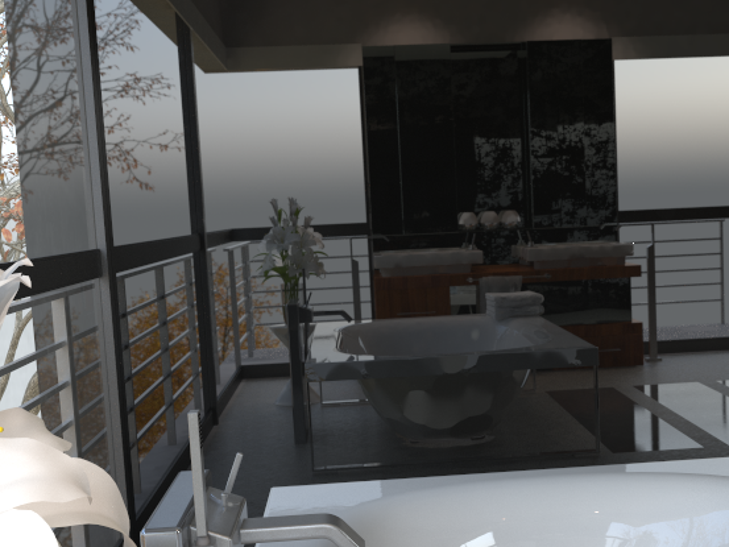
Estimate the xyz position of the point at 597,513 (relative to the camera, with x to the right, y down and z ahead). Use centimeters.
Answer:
(55, 57, 270)

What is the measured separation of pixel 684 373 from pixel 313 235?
139 centimetres

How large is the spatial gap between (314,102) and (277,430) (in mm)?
1123

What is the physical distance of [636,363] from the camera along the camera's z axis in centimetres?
406

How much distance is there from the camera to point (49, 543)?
0.64 metres

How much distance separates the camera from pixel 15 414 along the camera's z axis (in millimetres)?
785

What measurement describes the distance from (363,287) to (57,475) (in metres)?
3.35

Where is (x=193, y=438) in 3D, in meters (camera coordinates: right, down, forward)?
(-0.25, 0.25, 1.76)

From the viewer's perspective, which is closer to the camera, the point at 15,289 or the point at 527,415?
the point at 15,289

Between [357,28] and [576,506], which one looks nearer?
[576,506]

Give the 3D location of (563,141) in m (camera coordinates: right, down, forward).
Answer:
(0.68, -0.45, 4.01)

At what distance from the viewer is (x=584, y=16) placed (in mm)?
3989

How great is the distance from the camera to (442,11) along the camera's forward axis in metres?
3.98

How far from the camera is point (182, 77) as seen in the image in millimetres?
3982

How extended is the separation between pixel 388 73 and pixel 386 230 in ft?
1.72

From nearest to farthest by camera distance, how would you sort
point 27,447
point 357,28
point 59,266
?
point 27,447 < point 59,266 < point 357,28

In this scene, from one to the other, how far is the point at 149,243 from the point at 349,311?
0.71m

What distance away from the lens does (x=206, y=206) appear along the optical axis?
13.1 ft

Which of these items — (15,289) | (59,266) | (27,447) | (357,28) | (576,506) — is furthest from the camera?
(357,28)

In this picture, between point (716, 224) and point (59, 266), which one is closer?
point (59, 266)

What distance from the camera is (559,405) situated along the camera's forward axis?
4.06 metres

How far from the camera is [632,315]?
4046 mm

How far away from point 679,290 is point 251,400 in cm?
154
